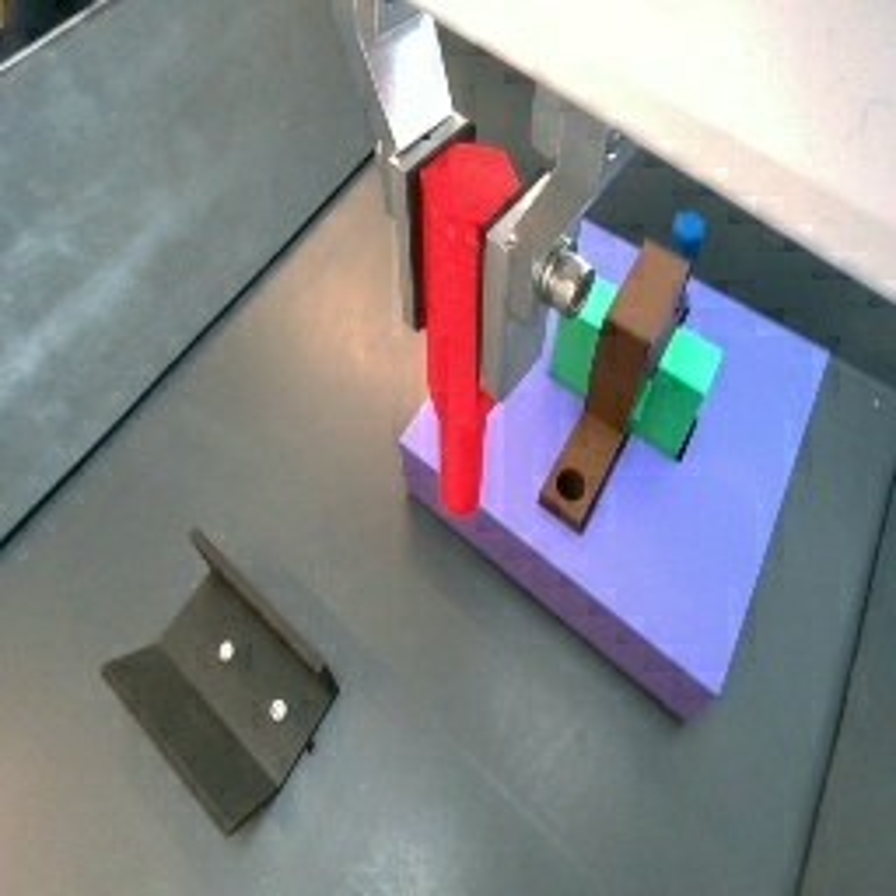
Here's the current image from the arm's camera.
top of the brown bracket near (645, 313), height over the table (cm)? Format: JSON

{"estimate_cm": 13.2}

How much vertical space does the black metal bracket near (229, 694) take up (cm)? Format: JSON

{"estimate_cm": 4.7}

